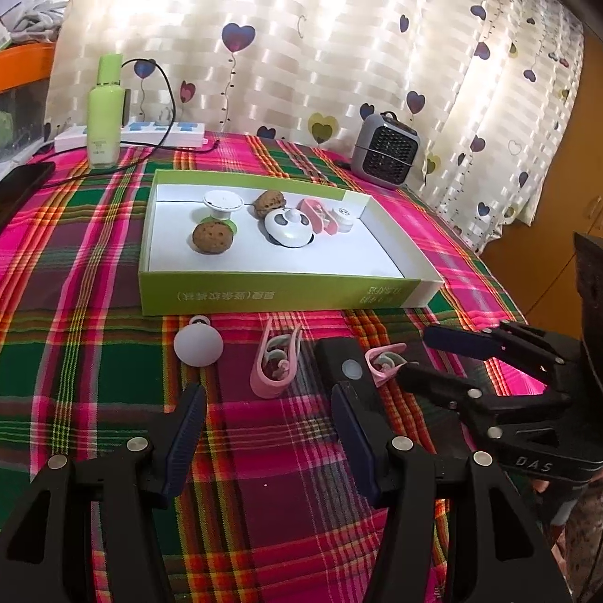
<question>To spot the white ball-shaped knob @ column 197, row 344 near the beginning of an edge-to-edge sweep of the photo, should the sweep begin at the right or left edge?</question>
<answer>left</answer>
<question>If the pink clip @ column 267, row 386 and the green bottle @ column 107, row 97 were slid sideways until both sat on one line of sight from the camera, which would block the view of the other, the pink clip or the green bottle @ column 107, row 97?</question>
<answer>the pink clip</answer>
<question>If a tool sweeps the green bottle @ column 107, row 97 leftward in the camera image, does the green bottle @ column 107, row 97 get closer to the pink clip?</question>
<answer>no</answer>
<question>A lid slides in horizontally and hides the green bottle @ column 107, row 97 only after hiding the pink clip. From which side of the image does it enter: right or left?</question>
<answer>right</answer>
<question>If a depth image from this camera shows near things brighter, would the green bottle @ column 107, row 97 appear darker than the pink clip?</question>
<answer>yes</answer>
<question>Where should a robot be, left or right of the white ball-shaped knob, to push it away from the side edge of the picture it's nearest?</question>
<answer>left</answer>
